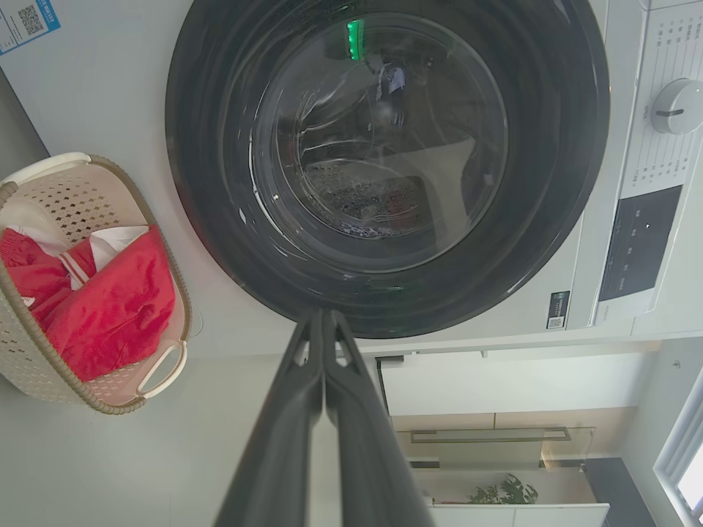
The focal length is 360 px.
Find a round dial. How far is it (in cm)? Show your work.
Location: (679, 107)
Edges: (677, 135), (685, 78)
Size in the image = √((685 - 677)² + (135 - 78)²) = 58 px
Actual size ≈ 5.2 cm
Distance from the camera = focal length × actual size / size in the image = 360 × 5.2 / 58 = 32.3 cm
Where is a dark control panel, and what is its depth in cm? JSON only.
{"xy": [641, 241], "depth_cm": 41.4}
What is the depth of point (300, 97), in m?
0.42
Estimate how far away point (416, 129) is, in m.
0.42
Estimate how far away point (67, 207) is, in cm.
42.0
